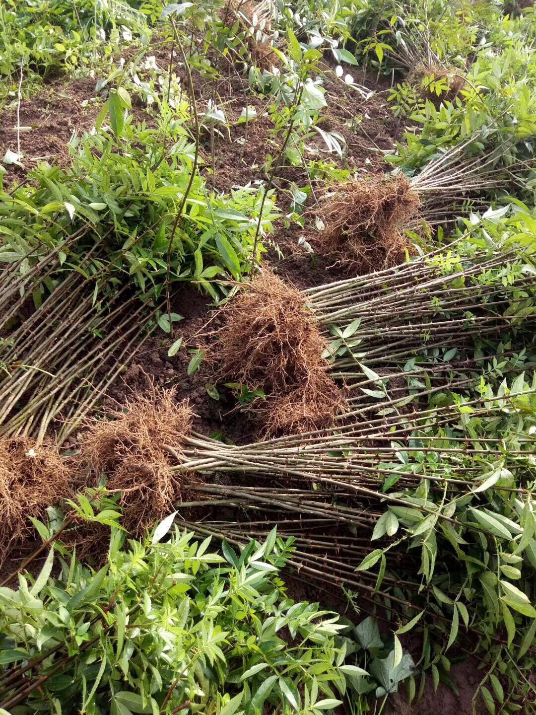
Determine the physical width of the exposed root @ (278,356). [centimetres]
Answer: approx. 19.9 centimetres
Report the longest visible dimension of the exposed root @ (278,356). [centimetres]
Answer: approx. 28.9 centimetres
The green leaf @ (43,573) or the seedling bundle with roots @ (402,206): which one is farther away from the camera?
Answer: the seedling bundle with roots
